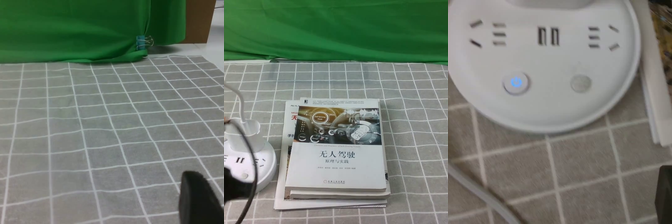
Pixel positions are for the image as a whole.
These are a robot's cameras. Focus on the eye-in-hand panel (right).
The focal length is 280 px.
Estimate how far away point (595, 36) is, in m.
0.193
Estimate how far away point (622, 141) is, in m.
0.215
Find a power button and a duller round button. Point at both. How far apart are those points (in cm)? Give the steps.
Power button: pixel (516, 83), depth ≈ 17.8 cm
Duller round button: pixel (580, 83), depth ≈ 18.8 cm
Offset across the image ≈ 4.1 cm
Depth offset = 18.8 − 17.8 = 1.0 cm
Distance = √(offset across the image² + depth offset²) = √(4.1² + 1.0²) = 4.2 cm
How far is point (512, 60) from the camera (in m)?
0.180
